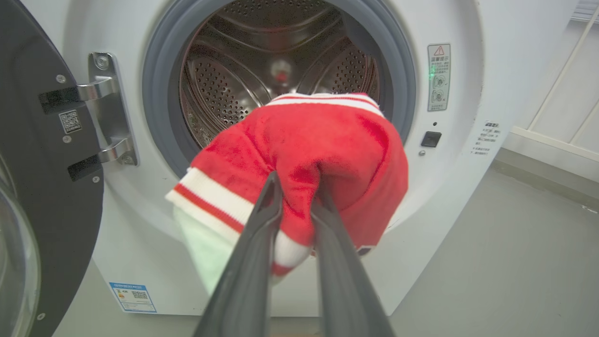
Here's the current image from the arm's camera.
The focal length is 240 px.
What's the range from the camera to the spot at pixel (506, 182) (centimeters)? It's 122.7 cm away.
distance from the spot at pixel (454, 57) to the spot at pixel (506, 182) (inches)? Estimated: 53.0 in.
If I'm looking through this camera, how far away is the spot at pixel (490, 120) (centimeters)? Roughly 29.8 cm.
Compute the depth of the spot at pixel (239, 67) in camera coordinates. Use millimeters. Roughly 620 mm.
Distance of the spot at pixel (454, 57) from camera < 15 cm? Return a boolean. false
